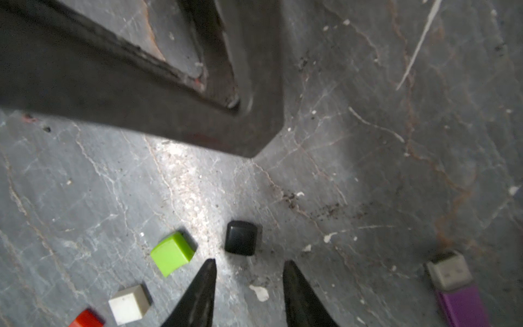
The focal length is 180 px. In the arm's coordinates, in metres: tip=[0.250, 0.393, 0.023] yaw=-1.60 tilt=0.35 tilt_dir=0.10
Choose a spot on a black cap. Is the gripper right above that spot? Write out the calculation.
Black cap: at (242, 238)
Spot straight below the gripper: (254, 254)
Offset right in the picture ≈ -0.007 m
Offset up in the picture ≈ 0.012 m
Picture right, in the arm's axes = (cos(yaw), sin(yaw)) = (cos(-1.60), sin(-1.60)) = (-0.029, -1.000)
Picture up, in the arm's axes = (-sin(yaw), cos(yaw)) = (1.000, -0.029)
Move = offset right × picture right + offset up × picture up = -0.007 × (-0.029, -1.000) + 0.012 × (1.000, -0.029) = (0.012, 0.007) m
Goal = tip + move = (0.250, 0.393) + (0.012, 0.007) = (0.262, 0.400) m
Length of the move = √(0.012² + 0.007²) = 0.014 m
Lined up (within 0.02 m)? 0.014 < 0.02, so yes
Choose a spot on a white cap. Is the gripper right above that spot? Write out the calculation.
White cap: at (129, 304)
Spot straight below the gripper: (254, 254)
Offset right in the picture ≈ -0.075 m
Offset up in the picture ≈ -0.030 m
Picture right, in the arm's axes = (cos(yaw), sin(yaw)) = (cos(-1.60), sin(-1.60)) = (-0.029, -1.000)
Picture up, in the arm's axes = (-sin(yaw), cos(yaw)) = (1.000, -0.029)
Move = offset right × picture right + offset up × picture up = -0.075 × (-0.029, -1.000) + (-0.030) × (1.000, -0.029) = (-0.028, 0.076) m
Goal = tip + move = (0.250, 0.393) + (-0.028, 0.076) = (0.222, 0.469) m
Length of the move = √((-0.028)² + 0.076²) = 0.081 m
Lined up (within 0.02 m)? 0.081 ≥ 0.02, so no
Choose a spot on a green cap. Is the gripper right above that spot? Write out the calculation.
Green cap: at (172, 253)
Spot straight below the gripper: (254, 254)
Offset right in the picture ≈ -0.046 m
Offset up in the picture ≈ 0.003 m
Picture right, in the arm's axes = (cos(yaw), sin(yaw)) = (cos(-1.60), sin(-1.60)) = (-0.029, -1.000)
Picture up, in the arm's axes = (-sin(yaw), cos(yaw)) = (1.000, -0.029)
Move = offset right × picture right + offset up × picture up = -0.046 × (-0.029, -1.000) + 0.003 × (1.000, -0.029) = (0.004, 0.046) m
Goal = tip + move = (0.250, 0.393) + (0.004, 0.046) = (0.254, 0.439) m
Length of the move = √(0.004² + 0.046²) = 0.046 m
Lined up (within 0.02 m)? 0.046 ≥ 0.02, so no
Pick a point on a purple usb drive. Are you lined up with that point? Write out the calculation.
Purple usb drive: at (458, 294)
Spot straight below the gripper: (254, 254)
Offset right in the picture ≈ 0.105 m
Offset up in the picture ≈ -0.011 m
Picture right, in the arm's axes = (cos(yaw), sin(yaw)) = (cos(-1.60), sin(-1.60)) = (-0.029, -1.000)
Picture up, in the arm's axes = (-sin(yaw), cos(yaw)) = (1.000, -0.029)
Move = offset right × picture right + offset up × picture up = 0.105 × (-0.029, -1.000) + (-0.011) × (1.000, -0.029) = (-0.014, -0.105) m
Goal = tip + move = (0.250, 0.393) + (-0.014, -0.105) = (0.236, 0.288) m
Length of the move = √((-0.014)² + (-0.105)²) = 0.106 m
Lined up (within 0.02 m)? 0.106 ≥ 0.02, so no
